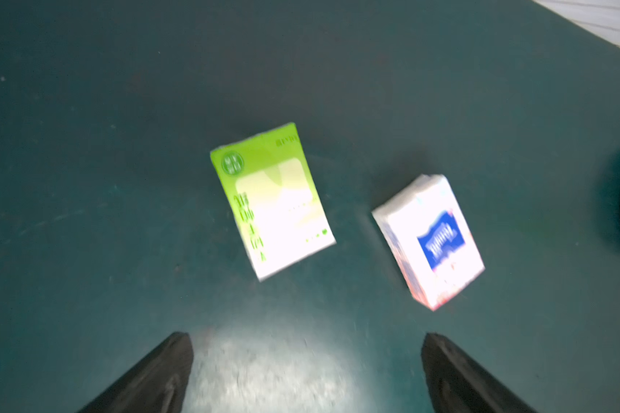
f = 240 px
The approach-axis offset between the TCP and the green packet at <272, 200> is seven centimetres.
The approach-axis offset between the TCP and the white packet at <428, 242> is eight centimetres.
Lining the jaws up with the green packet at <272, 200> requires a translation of two centimetres left and three centimetres up.
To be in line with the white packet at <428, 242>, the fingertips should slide eight centimetres right.
